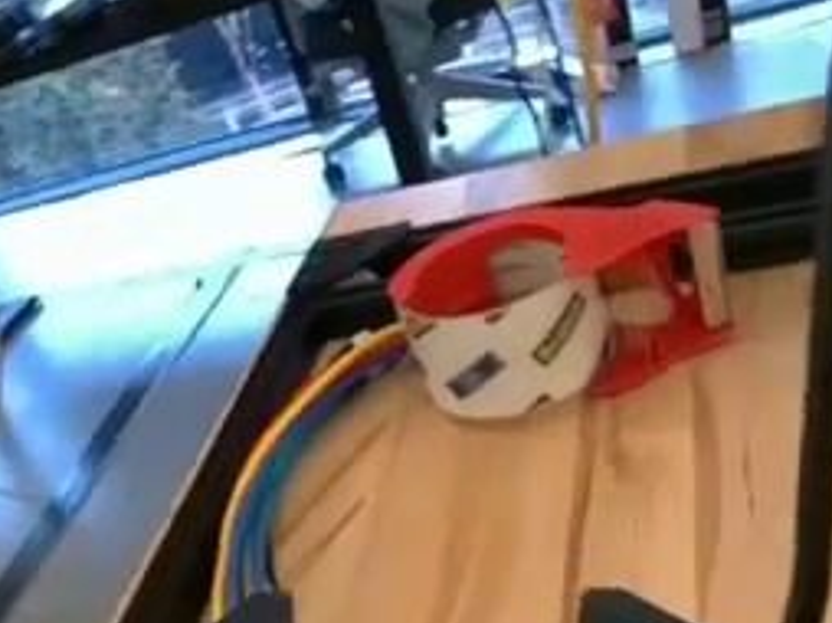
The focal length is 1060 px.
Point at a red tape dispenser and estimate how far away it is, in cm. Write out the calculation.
Pixel: (551, 306)
Endpoints: (411, 337), (721, 269)
Apparent span = sqrt((721 - 411)^2 + (337 - 269)^2) = 317 px
Real span ≈ 12.8 cm
Depth = focal length * real span / apparent span = 1060 * 12.8 / 317 = 42.8 cm
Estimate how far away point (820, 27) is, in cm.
275.5
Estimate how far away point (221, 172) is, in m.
3.54
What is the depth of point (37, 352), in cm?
287.4
